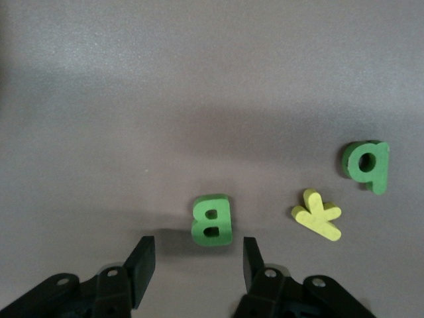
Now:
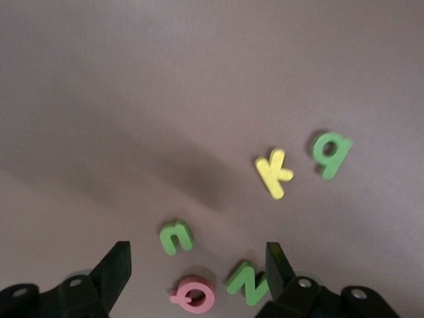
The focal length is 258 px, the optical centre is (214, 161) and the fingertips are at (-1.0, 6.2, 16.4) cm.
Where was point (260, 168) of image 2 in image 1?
[301, 220]
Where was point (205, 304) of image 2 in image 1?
out of view
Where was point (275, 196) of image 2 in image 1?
[334, 239]
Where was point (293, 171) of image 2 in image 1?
[339, 206]
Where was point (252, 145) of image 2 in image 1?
[279, 200]
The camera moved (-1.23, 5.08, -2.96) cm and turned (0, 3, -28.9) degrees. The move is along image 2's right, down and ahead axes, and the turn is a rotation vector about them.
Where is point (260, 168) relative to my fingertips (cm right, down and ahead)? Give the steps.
Same point in image 1: (301, 220)
Lens distortion: small
Without the rotation = (301, 220) rotated by (0, -3, 28.9) degrees = (248, 250)
Shift in y = 250 - 168 = 82 px
Pixels from centre = 250 - 161 = 89 px
Depth = (focal length · move down - pixels from centre · move ahead) / shift = (258 · 5.08 - 89 · (-2.96)) / 82 = (1310.64 - (-263.44)) / 82 = 1574.08 / 82 = 19.2 cm
Right of the camera = (x - centre x) · depth / focal length = (260 - 214) · 19.2 / 258 = 3.4 cm
Down from the camera = (y - centre y) · depth / focal length = (168 - 161) · 19.2 / 258 = 0.5 cm
From the fingertips = (right, down, depth) - fingertips = (3.4, 0.5, 19.2) - (-1.0, 6.2, 16.4) = (4.4, -5.7, 2.8) cm
Is that point where the fingertips would close? no
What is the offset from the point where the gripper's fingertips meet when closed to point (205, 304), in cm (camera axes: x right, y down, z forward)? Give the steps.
Same point in image 1: out of view, so can't triangulate
Estimated depth ≈ 22.1 cm
Right of the camera ≈ -0.8 cm
Down from the camera ≈ 12.4 cm
From the fingertips = (right, down, depth) - fingertips = (-0.8, 12.4, 22.1) - (-1.0, 6.2, 16.4) = (0.2, 6.2, 5.7) cm
Is that point where the fingertips would close? no
